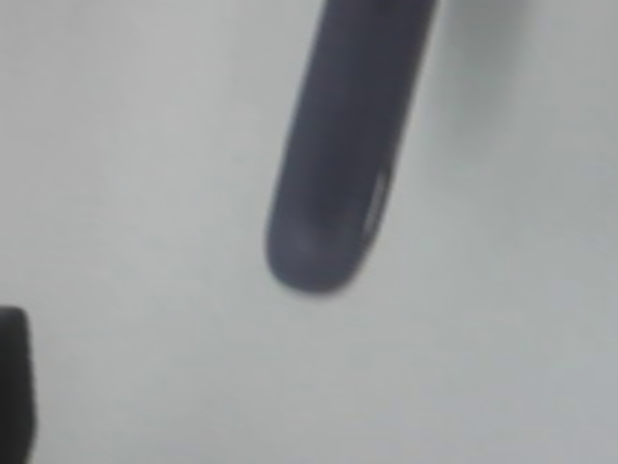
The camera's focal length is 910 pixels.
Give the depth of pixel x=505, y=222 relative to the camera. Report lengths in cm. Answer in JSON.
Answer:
{"answer_cm": 34.9}
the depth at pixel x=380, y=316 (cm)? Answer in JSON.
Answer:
{"answer_cm": 36.1}
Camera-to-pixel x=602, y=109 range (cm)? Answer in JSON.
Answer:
{"answer_cm": 33.7}
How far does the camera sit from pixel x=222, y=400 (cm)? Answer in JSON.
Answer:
{"answer_cm": 37.4}
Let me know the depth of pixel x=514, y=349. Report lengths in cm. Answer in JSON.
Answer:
{"answer_cm": 35.6}
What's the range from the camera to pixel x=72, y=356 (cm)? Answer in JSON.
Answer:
{"answer_cm": 37.8}
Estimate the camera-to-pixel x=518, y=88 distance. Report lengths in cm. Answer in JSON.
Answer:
{"answer_cm": 34.0}
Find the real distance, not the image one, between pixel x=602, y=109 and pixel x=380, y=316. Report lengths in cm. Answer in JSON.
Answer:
{"answer_cm": 11.6}
